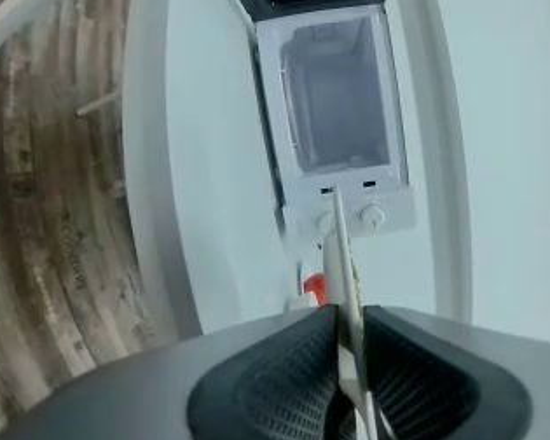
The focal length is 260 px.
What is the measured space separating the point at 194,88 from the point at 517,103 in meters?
1.42

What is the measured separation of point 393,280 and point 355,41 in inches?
46.83

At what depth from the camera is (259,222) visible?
0.40 m

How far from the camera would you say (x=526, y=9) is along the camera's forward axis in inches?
26.42

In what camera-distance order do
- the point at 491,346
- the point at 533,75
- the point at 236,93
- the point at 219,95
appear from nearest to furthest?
the point at 491,346, the point at 219,95, the point at 236,93, the point at 533,75

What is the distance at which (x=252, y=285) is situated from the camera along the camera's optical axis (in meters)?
0.34

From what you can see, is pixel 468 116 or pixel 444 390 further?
pixel 468 116

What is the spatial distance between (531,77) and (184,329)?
5.307ft

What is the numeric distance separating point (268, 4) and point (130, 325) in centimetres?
110.5

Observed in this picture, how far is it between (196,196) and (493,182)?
132.3 cm

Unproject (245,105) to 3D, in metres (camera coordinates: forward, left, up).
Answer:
(0.389, 0.051, 0.174)

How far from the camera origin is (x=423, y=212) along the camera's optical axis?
46.69 inches

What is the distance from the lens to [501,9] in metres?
0.72

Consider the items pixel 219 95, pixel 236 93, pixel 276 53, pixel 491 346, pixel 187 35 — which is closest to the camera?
pixel 491 346

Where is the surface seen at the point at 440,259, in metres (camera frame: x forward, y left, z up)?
(1.224, -0.865, -0.238)

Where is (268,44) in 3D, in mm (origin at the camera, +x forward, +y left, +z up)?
(406, 25, 305)

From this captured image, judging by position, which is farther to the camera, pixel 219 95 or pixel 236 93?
pixel 236 93

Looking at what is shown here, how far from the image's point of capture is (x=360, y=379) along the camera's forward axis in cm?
10.4

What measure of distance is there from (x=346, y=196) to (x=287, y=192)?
0.11 m

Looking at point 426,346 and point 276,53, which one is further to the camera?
point 276,53

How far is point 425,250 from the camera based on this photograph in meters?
1.23

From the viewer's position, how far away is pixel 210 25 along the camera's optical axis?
0.27m

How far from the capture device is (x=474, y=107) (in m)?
0.90
